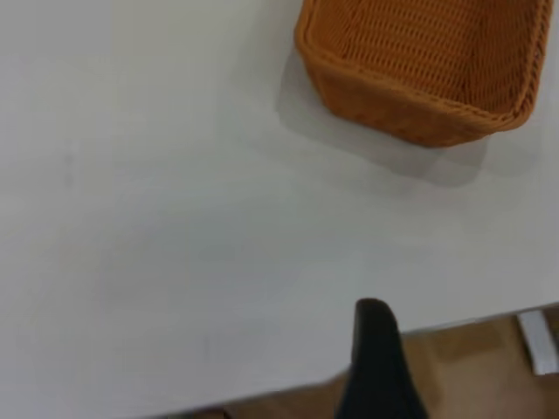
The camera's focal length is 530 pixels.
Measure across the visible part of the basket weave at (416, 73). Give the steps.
Actual size ≈ 18.0 cm
Opposite edges: (308, 73), (540, 73)
Size in the image = 540 - 308 = 232 px
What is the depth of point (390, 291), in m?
0.445
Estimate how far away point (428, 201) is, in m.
0.485
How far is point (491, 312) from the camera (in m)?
0.446
